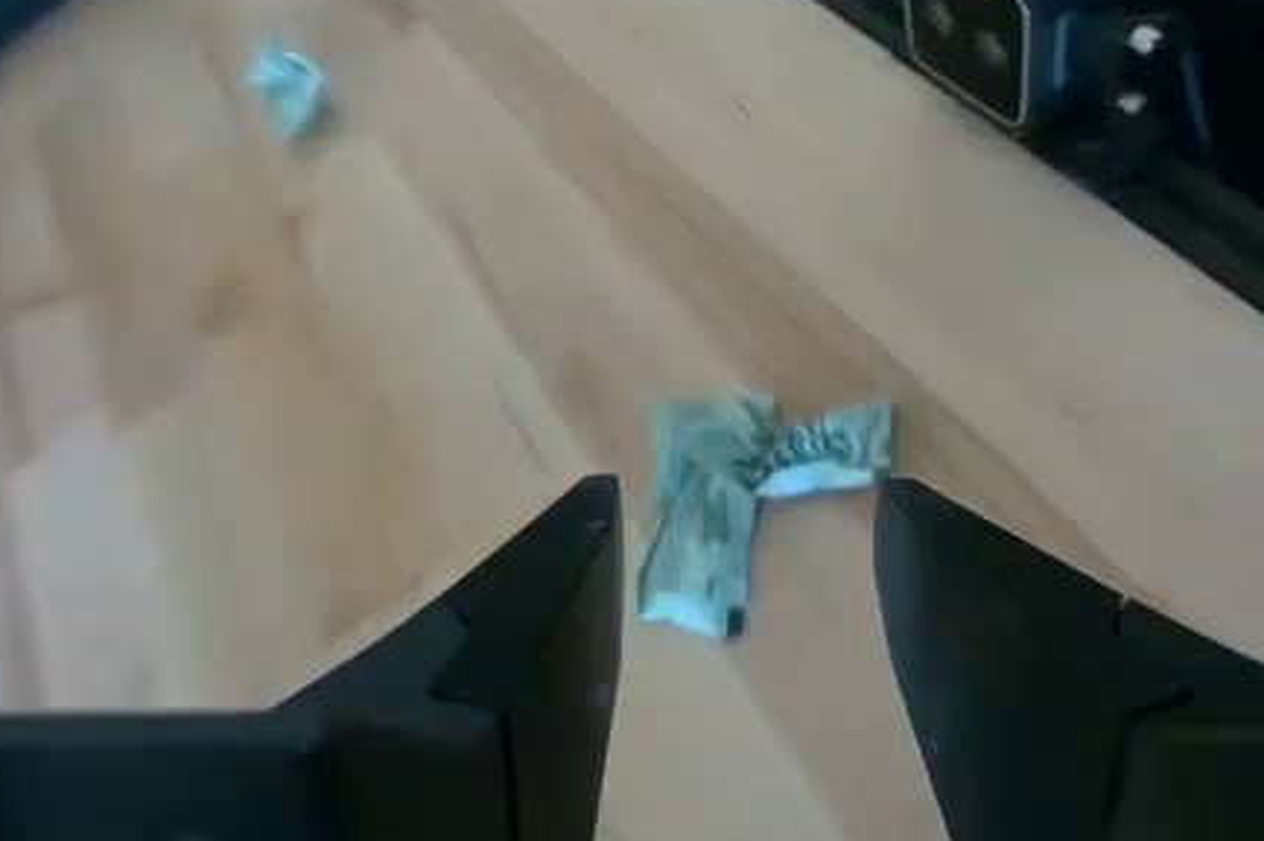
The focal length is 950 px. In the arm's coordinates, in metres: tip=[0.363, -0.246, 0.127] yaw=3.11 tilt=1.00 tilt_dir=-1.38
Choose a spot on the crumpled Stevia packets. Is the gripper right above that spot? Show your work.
Crumpled Stevia packets: pixel (742, 489)
Where the gripper would land: (891, 736)
Error right in the image: about -0.027 m
Error up in the image: about 0.056 m
Image right, in the arm's axes = (cos(yaw), sin(yaw)) = (cos(3.11), sin(3.11)) = (-1.000, 0.032)
Image up, in the arm's axes = (-sin(yaw), cos(yaw)) = (-0.032, -1.000)
Move = error right * image right + error up * image up = -0.027 * (-1.000, 0.032) + 0.056 * (-0.032, -1.000) = (0.025, -0.057) m
New position = tip + move = (0.363, -0.246) + (0.025, -0.057) = (0.388, -0.303) m
Distance to move = sqrt(0.025^2 + (-0.057)^2) = 0.062 m
Lined up (within 0.02 m)? 0.062 >= 0.02, so no
